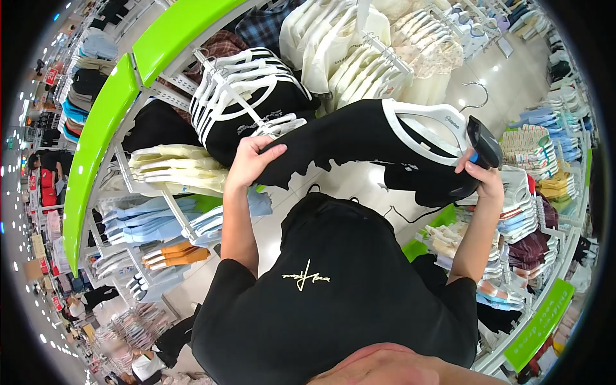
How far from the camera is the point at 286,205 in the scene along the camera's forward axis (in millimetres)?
1572

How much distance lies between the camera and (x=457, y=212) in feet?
3.731

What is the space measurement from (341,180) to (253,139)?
3.908 ft

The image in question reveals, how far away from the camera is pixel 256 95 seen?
20.77 inches

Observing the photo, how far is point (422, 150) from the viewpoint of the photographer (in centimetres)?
32.6

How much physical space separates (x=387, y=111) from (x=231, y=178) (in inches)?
13.19

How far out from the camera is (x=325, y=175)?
1559mm

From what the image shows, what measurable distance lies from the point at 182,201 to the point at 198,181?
0.653 meters

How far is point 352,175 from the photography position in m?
1.483

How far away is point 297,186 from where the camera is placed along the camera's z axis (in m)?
1.577

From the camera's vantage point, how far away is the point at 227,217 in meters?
0.416

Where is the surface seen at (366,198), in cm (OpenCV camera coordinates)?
(48.0, 4.7, 148.3)

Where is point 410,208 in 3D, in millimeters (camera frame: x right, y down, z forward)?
(887, 131, 1480)

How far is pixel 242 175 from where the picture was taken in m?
0.392

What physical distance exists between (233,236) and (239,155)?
0.179 meters

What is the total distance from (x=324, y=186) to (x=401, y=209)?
2.145 ft

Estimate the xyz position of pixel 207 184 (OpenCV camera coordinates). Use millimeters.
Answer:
(-308, -24, 571)
